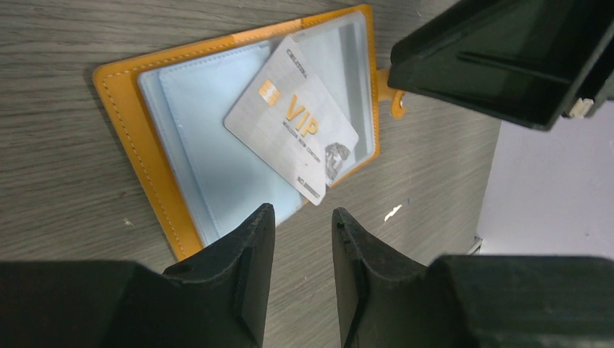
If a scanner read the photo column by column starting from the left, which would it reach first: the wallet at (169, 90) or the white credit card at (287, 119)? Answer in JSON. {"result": "the wallet"}
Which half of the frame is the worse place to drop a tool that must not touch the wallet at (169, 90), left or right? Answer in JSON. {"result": "left"}
